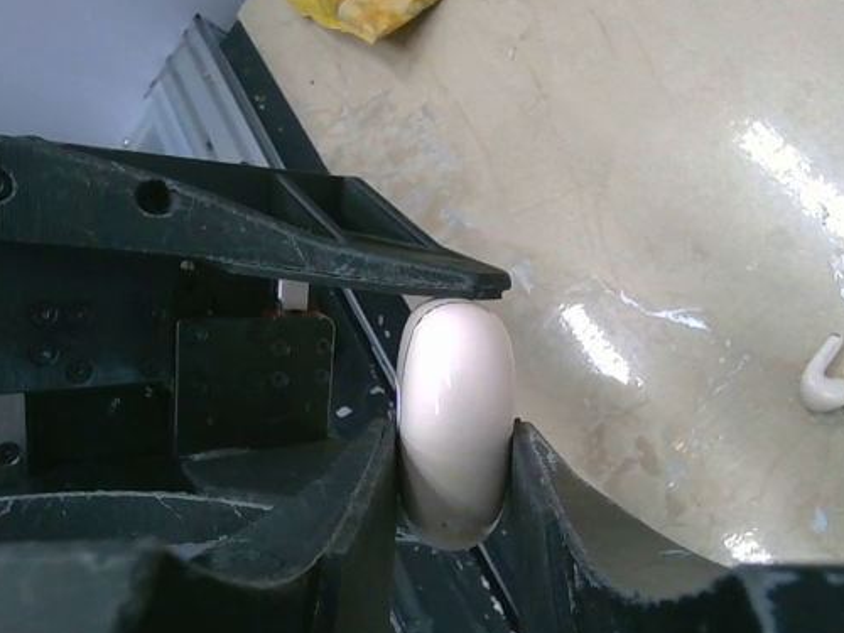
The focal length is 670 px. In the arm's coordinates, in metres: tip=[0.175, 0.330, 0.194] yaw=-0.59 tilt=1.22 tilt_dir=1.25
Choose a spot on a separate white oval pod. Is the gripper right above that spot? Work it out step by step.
Separate white oval pod: pixel (454, 365)
Where the gripper would land: (697, 479)
Error right in the picture ≈ 0.014 m (measured in the arm's xy plane; from this camera angle, the point appears left of the landing spot)
Error up in the picture ≈ 0.010 m
Picture right, in the arm's axes = (cos(yaw), sin(yaw)) = (cos(-0.59), sin(-0.59)) = (0.831, -0.556)
Picture up, in the arm's axes = (-sin(yaw), cos(yaw)) = (0.556, 0.831)
Move = error right · picture right + error up · picture up = 0.014 · (0.831, -0.556) + 0.010 · (0.556, 0.831) = (0.017, 0.001) m
Goal = tip + move = (0.175, 0.330) + (0.017, 0.001) = (0.192, 0.331) m
Distance to move = √(0.017² + 0.001²) = 0.017 m
Lined up (within 0.02 m)? 0.017 < 0.02, so yes
